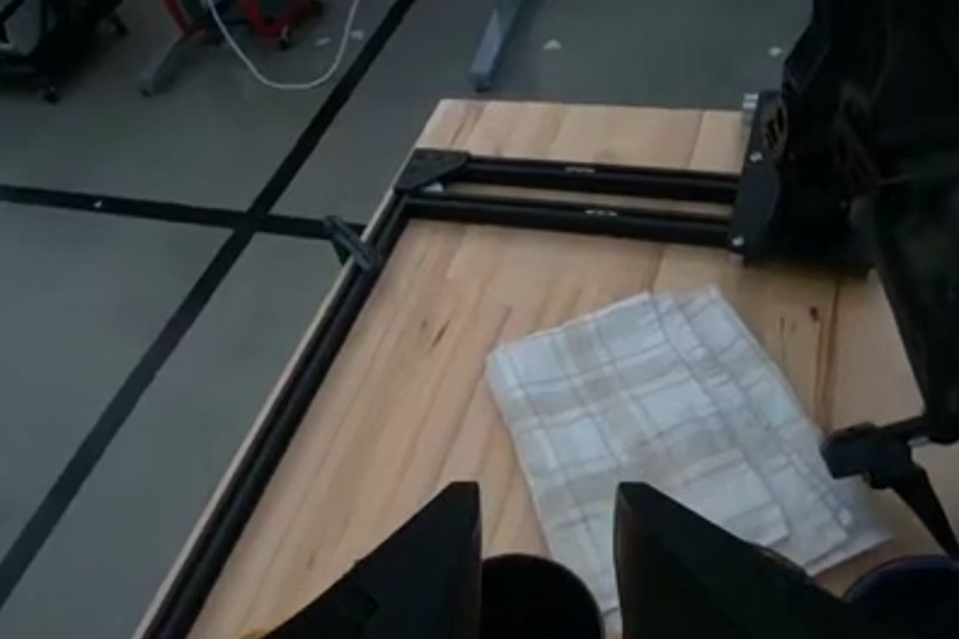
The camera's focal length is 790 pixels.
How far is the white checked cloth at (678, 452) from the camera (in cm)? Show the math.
True size ≈ 19.8 cm
Edges: (536, 507), (798, 406)
Size in the image = √((798 - 536)² + (507 - 406)²) = 281 px
Distance from the camera = focal length × true size / size in the image = 790 × 19.8 / 281 = 55.7 cm
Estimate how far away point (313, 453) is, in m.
0.621
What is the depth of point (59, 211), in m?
2.431
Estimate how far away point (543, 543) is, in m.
0.538
